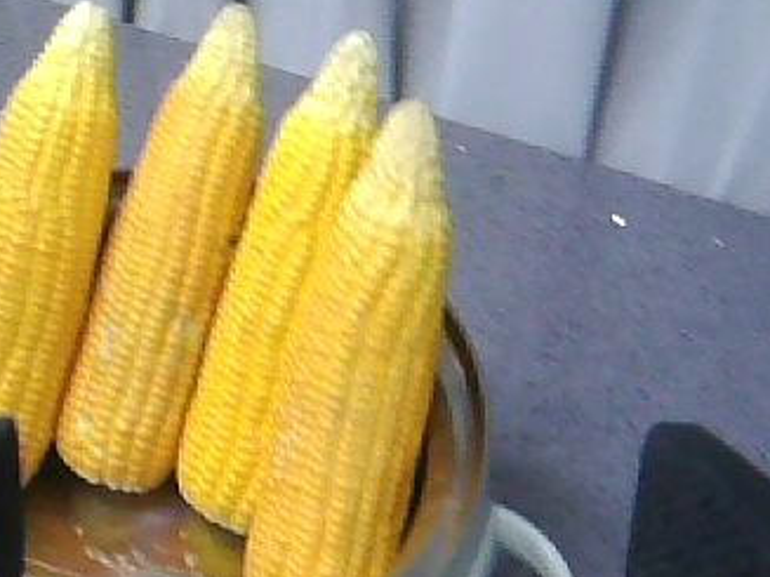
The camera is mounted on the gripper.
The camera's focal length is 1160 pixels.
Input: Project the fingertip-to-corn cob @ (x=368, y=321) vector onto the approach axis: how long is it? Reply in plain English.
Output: It's 0.222 m.
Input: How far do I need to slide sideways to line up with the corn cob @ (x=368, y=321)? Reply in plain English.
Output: Should be 0.012 m to the right.
